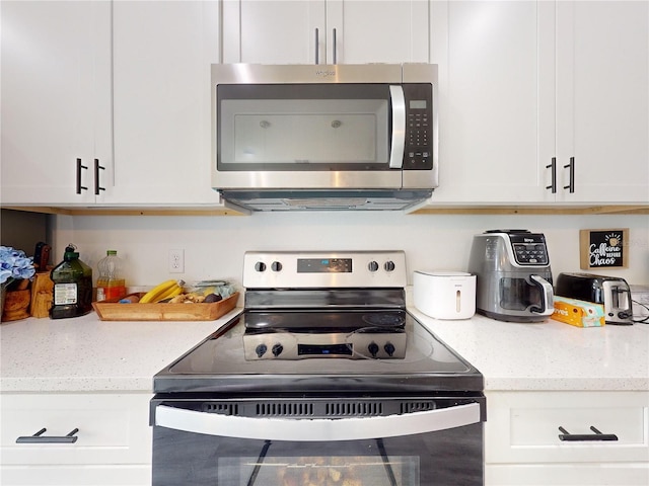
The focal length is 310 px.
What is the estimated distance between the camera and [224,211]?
138 centimetres

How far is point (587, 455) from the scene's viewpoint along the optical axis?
0.73 meters

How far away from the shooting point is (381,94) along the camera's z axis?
102 centimetres

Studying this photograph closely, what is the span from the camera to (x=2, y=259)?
109cm

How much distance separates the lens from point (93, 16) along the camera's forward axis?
110cm

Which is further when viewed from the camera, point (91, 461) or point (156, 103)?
point (156, 103)

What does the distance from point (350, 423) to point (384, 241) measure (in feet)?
2.97

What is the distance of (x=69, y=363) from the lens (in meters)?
0.79

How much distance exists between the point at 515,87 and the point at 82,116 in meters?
1.53

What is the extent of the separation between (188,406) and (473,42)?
1.41 metres

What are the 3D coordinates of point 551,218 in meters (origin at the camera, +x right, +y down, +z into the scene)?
(1.05, -0.11, 1.44)

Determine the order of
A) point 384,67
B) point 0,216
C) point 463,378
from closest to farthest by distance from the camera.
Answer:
1. point 463,378
2. point 384,67
3. point 0,216

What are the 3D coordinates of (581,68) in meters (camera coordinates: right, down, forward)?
(0.91, -0.62, 1.10)

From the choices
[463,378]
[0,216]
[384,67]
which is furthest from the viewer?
[0,216]

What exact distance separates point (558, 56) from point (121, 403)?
170 cm

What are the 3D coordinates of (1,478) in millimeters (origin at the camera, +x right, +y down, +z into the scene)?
(-756, 552, 730)

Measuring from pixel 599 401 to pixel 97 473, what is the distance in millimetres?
1194

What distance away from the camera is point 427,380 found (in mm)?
701

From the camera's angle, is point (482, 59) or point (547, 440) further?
point (482, 59)

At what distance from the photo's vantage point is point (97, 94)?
110cm

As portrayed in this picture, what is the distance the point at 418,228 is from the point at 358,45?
0.78m

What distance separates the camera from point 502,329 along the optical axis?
107 centimetres
